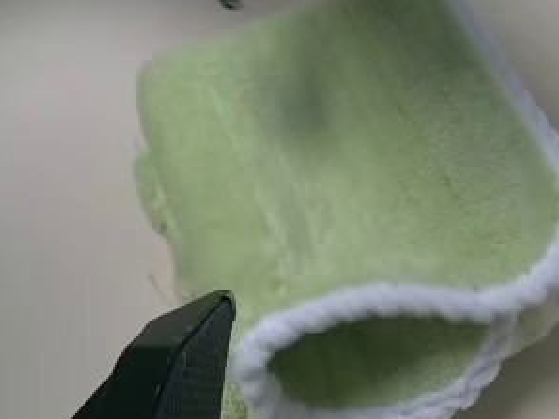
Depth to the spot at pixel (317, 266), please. I'd say 23 centimeters.
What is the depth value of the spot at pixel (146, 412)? Somewhere near 9 centimeters.
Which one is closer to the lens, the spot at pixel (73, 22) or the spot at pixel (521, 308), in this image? the spot at pixel (521, 308)
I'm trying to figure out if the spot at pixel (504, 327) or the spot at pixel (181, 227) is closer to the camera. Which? It's the spot at pixel (504, 327).
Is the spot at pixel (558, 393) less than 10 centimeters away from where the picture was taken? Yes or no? no
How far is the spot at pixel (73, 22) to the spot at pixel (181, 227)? It comes to 15 centimeters.
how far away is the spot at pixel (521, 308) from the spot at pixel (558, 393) Around 3 centimeters, point to point.
